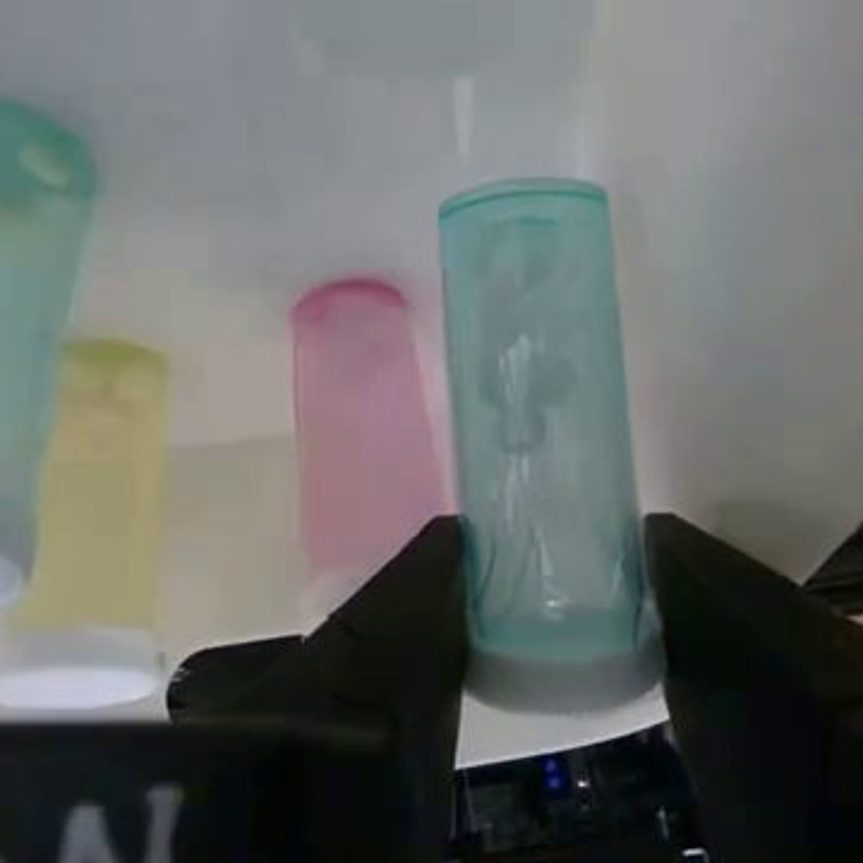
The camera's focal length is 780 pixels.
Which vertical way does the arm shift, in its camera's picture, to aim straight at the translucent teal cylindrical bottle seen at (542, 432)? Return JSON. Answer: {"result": "up"}
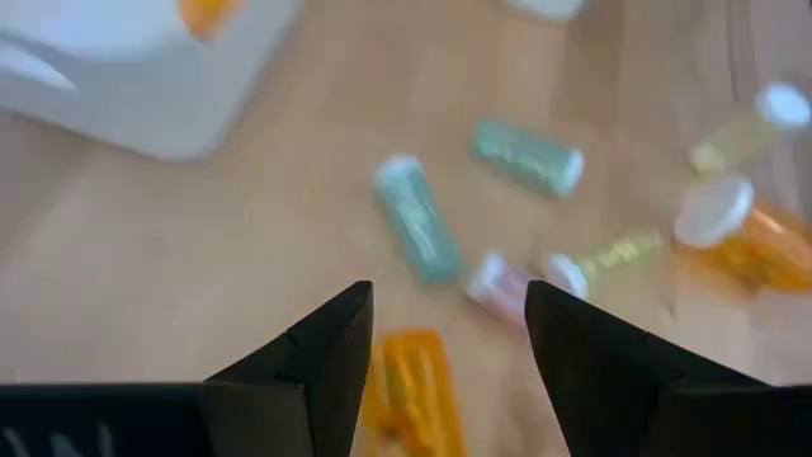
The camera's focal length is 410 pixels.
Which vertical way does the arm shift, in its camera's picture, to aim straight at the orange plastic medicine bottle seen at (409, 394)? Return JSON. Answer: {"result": "down"}
